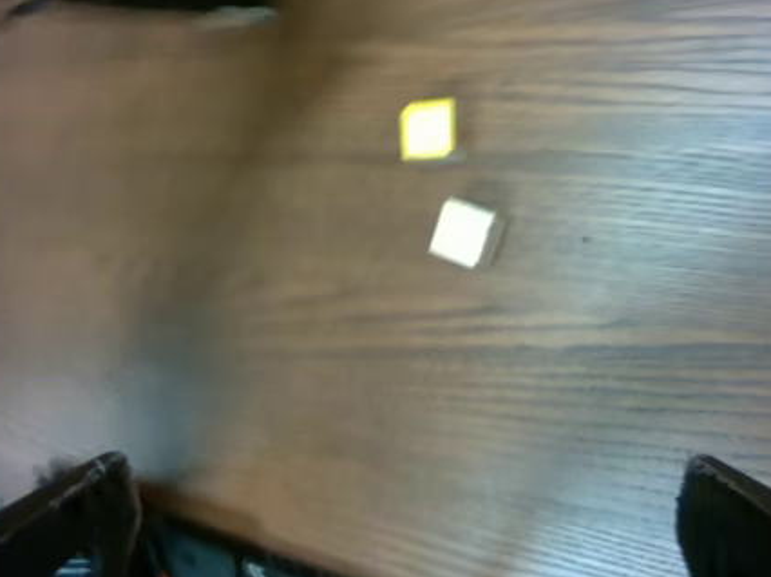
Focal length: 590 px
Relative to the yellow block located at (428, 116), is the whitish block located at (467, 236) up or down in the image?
down
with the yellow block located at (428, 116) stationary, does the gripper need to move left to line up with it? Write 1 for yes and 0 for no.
0
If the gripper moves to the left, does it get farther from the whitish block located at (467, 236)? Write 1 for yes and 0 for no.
1
